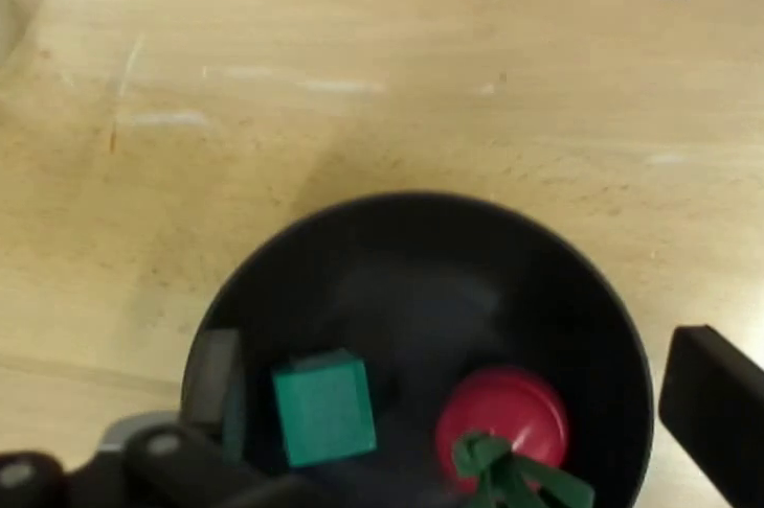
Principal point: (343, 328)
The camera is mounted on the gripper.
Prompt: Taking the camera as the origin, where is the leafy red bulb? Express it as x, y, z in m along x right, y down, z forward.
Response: (0.062, 0.029, 0.296)

